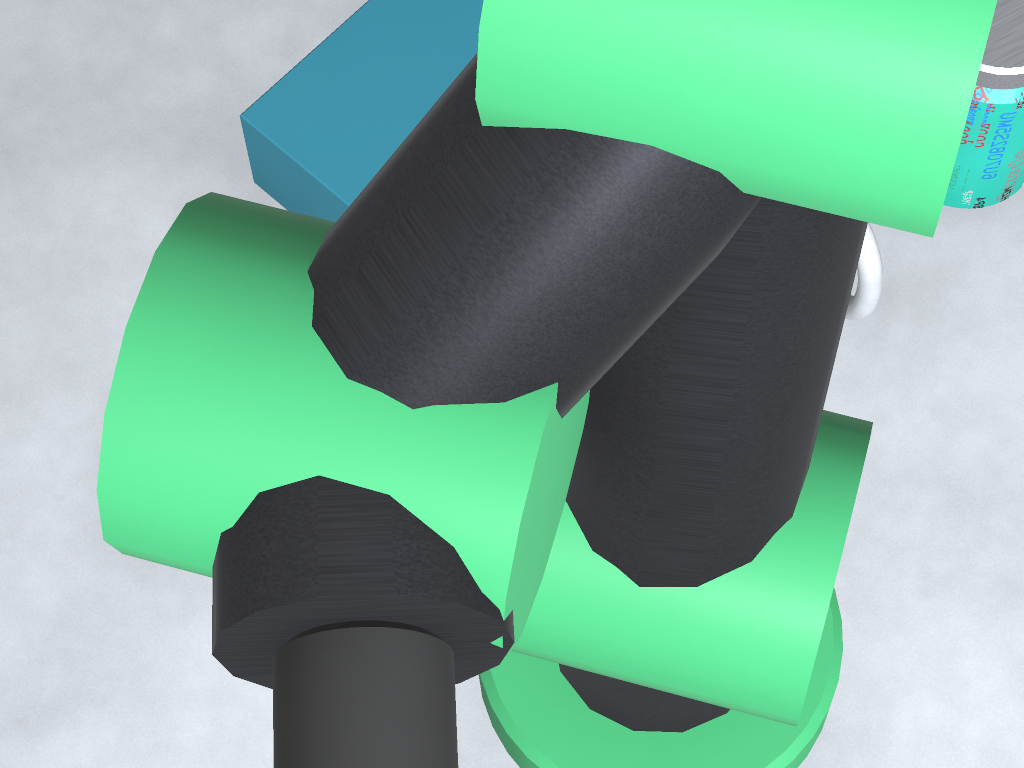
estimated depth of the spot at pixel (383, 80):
1068 mm
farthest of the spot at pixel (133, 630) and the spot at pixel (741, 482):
The spot at pixel (133, 630)
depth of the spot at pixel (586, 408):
778 mm
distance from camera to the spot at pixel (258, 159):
1086 mm
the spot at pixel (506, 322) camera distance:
665 mm
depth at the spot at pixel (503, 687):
979 mm
